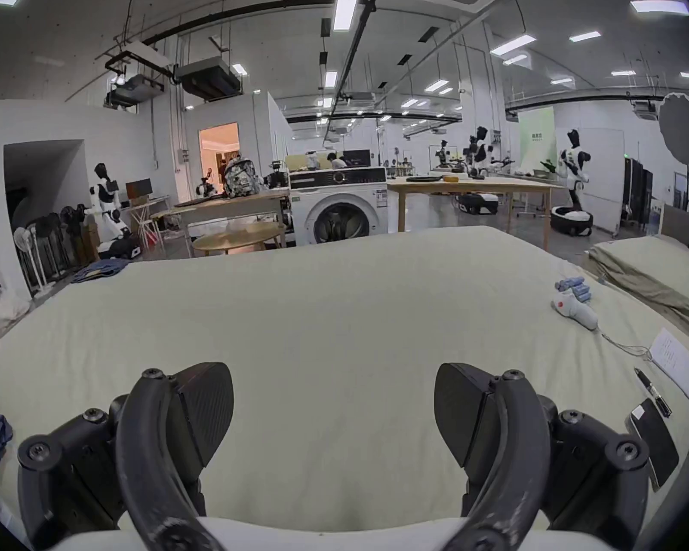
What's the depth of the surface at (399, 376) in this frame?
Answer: 1.2 feet or so.
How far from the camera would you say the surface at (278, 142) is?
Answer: Approximately 20.6 feet.
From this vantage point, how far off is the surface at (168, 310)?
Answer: 1.7 feet.
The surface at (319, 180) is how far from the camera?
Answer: 4.4 feet, roughly.
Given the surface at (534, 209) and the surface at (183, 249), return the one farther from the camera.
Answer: The surface at (534, 209) is the farther one.
